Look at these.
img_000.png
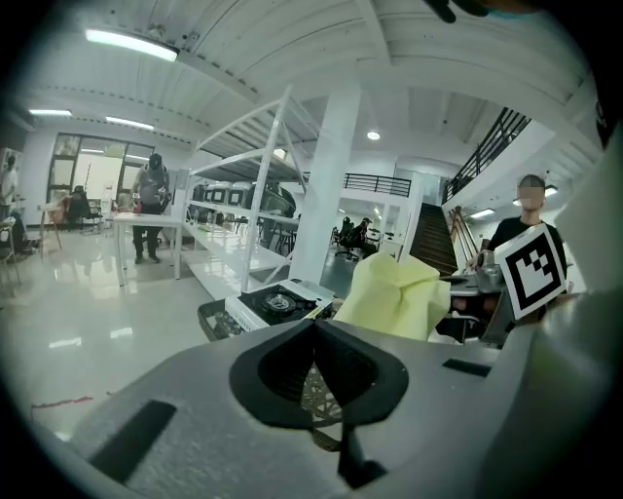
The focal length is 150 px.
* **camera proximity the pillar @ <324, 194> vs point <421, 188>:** pillar @ <324, 194>
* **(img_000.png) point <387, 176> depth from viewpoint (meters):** 5.42
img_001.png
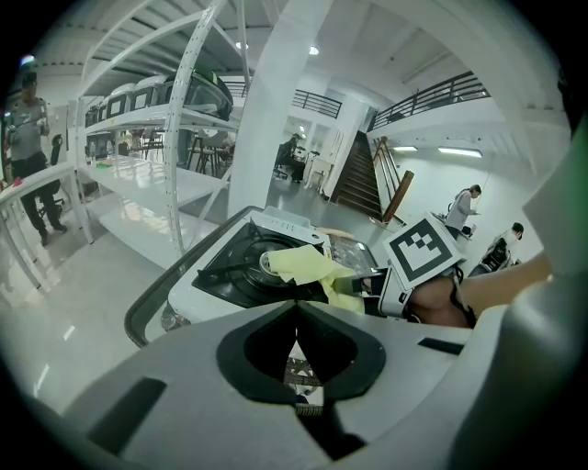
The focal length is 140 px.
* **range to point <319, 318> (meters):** 0.08
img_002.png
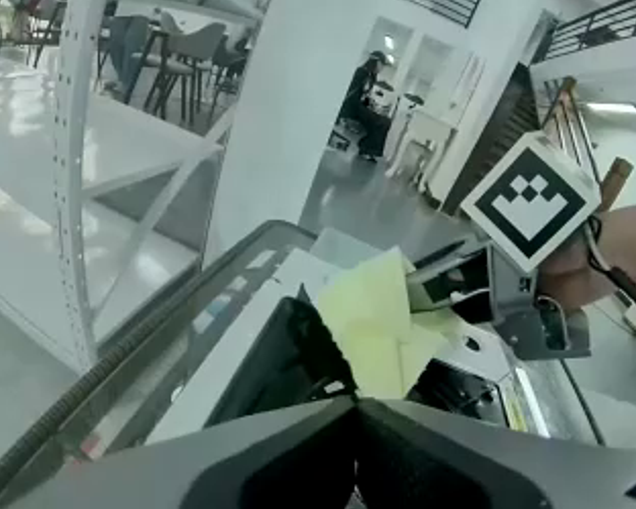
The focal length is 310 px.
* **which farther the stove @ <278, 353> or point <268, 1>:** point <268, 1>
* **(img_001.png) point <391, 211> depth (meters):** 2.70
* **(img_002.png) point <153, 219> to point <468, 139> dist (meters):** 2.60
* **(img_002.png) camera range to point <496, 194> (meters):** 0.18
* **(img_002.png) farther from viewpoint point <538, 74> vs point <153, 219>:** point <538, 74>
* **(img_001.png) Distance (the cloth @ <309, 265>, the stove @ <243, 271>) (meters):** 0.11
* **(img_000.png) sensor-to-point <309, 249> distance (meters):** 1.22
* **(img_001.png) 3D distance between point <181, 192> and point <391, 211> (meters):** 3.50
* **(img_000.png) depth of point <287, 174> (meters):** 1.33
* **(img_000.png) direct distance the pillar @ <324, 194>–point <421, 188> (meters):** 2.46
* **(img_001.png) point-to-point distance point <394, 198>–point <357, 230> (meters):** 1.37
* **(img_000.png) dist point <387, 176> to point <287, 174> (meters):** 5.79
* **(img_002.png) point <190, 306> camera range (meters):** 0.32
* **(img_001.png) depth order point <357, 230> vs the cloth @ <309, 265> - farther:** point <357, 230>
